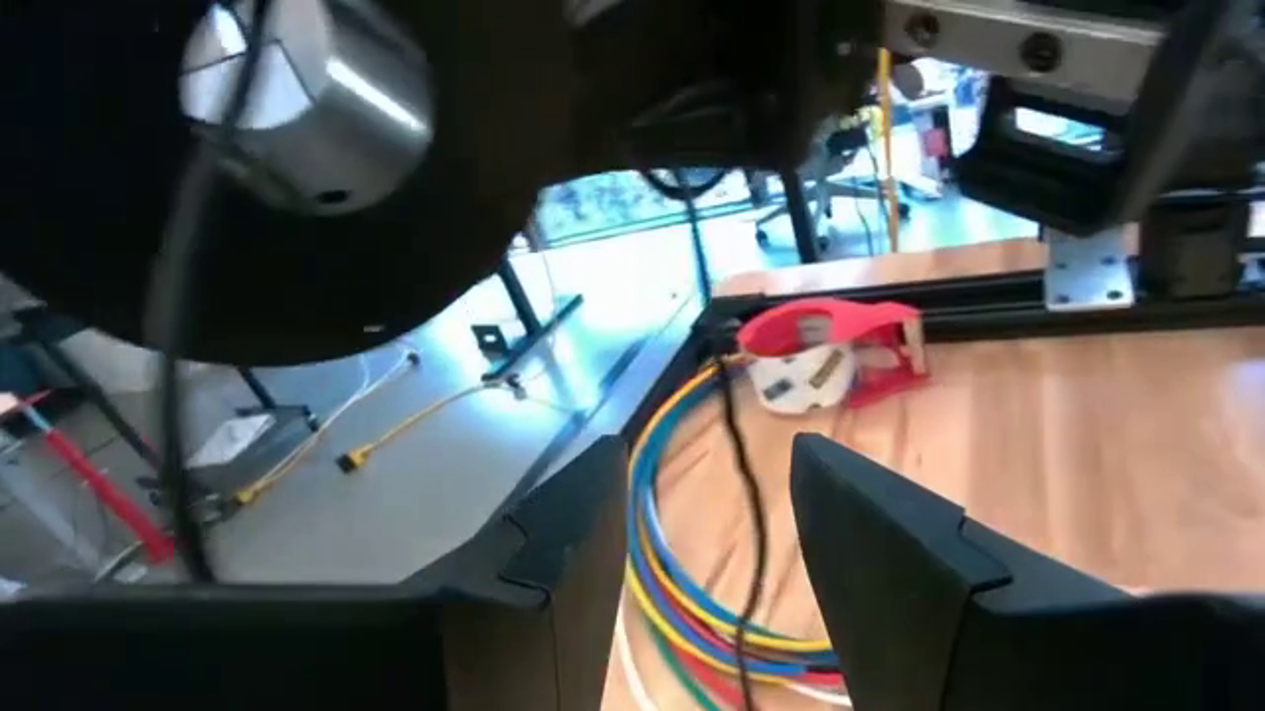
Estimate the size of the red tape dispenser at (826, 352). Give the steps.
True size ≈ 12.1 cm
Endpoints: (750, 362), (921, 341)
Size in pixels = sqrt((921 - 750)^2 + (362 - 341)^2) = 172 px
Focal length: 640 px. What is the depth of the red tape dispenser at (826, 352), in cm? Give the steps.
Distance from the camera = focal length * true size / size in pixels = 640 * 12.1 / 172 = 45.0 cm
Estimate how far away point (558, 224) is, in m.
3.889
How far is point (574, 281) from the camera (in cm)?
354.7
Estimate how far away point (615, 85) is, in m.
0.121
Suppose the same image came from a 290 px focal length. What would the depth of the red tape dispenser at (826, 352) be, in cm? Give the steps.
Distance from the camera = focal length * true size / size in pixels = 290 * 12.1 / 172 = 20.4 cm
